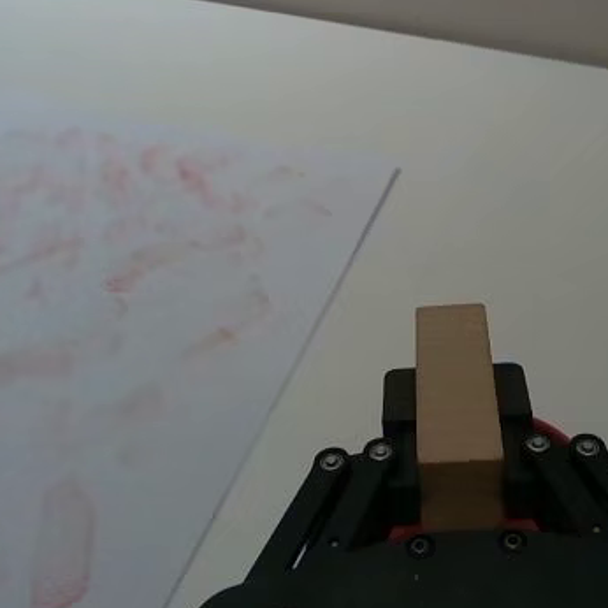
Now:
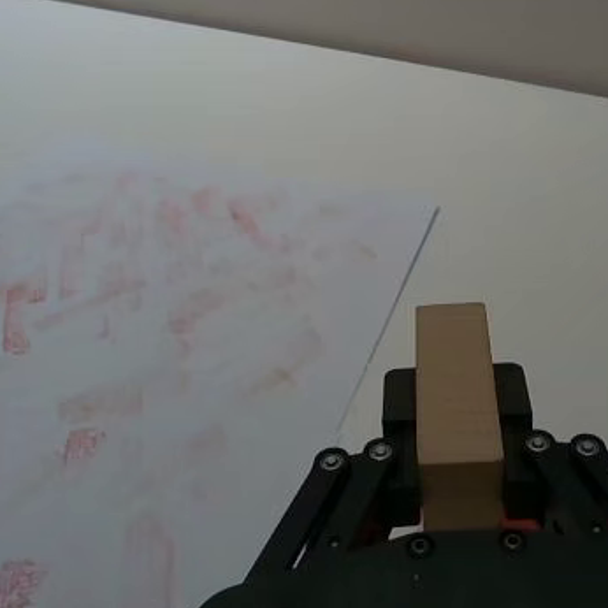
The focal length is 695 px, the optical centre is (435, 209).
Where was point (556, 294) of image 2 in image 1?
[515, 252]
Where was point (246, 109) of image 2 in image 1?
[196, 72]
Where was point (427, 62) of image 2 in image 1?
[386, 28]
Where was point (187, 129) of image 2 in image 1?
[132, 90]
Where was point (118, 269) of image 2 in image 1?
[52, 229]
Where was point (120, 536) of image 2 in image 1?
[42, 500]
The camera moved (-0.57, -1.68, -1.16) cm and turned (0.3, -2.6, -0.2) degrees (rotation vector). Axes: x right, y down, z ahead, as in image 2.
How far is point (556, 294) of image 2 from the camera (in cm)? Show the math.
Match in image 1: (515, 252)
Lens distortion: small
Without the rotation = (515, 252) rotated by (-0.3, 2.6, 0.2) degrees = (547, 256)
Parallax in y = 256 - 294 = -38 px
Pixels from centre = 256 - 209 = 47 px
Depth = (focal length * move down - pixels from centre * move ahead) / parallax = (695 * (-1.68) - 47 * (-1.16)) / (-38) = (-1167.6 - (-54.52)) / (-38) = -1113.08 / (-38) = 29.3 cm
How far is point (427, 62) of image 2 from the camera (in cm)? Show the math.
Match in image 1: (386, 28)
Lens distortion: small
Without the rotation = (386, 28) rotated by (-0.3, 2.6, 0.2) degrees = (418, 32)
Parallax in y = 32 - 62 = -30 px
Pixels from centre = 32 - 209 = -177 px
Depth = (focal length * move down - pixels from centre * move ahead) / parallax = (695 * (-1.68) - (-177) * (-1.16)) / (-30) = (-1167.6 - 205.32) / (-30) = -1372.92 / (-30) = 45.8 cm
